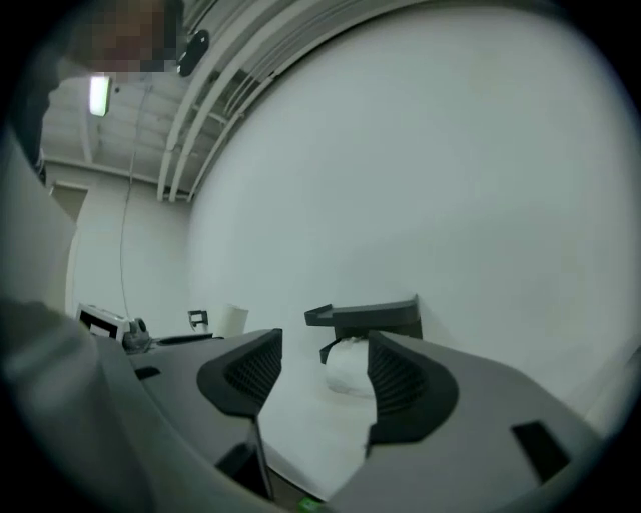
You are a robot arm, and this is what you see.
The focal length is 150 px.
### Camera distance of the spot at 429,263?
0.206 meters

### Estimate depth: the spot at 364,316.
0.173 meters

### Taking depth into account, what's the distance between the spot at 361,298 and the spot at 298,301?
0.158 meters

